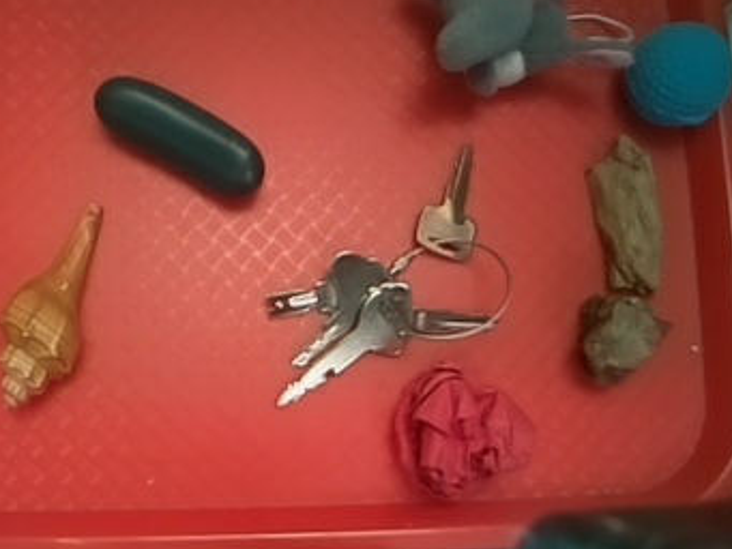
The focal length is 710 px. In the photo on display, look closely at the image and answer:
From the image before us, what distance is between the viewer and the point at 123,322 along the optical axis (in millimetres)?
279

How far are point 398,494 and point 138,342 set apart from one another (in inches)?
4.80

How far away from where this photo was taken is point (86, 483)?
263 millimetres

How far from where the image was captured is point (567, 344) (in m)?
0.306

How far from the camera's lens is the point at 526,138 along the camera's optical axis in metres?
0.322

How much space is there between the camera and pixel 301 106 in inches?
12.16

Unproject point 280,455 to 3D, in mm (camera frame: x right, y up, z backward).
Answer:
(-33, -72, -278)

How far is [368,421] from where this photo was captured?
0.286m

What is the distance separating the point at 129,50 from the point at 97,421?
158 millimetres

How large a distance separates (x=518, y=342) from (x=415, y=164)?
86 millimetres

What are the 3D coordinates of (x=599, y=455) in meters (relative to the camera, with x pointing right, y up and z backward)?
(0.097, -0.074, -0.299)

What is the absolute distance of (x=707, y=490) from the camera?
0.290 m

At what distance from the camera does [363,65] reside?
0.317 m

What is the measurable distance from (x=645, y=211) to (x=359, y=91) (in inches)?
5.07
